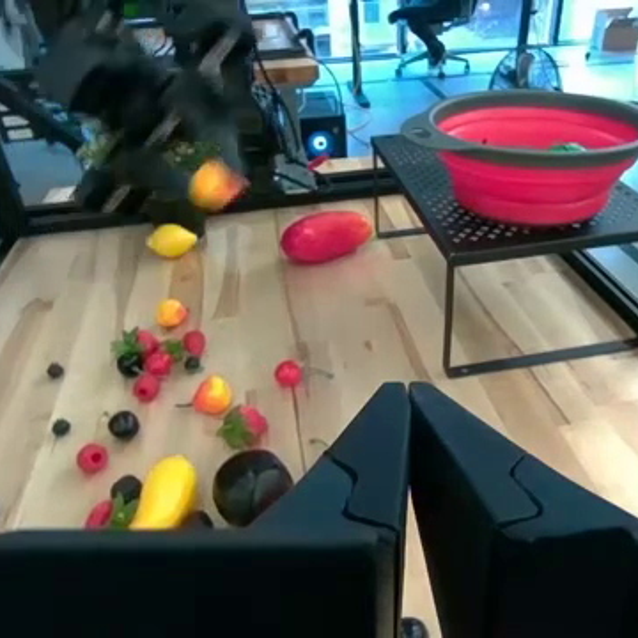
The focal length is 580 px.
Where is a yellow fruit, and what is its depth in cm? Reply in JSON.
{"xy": [169, 240], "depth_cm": 74.8}
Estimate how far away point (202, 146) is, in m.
0.401
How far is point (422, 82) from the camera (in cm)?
435.7
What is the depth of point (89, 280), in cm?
72.4
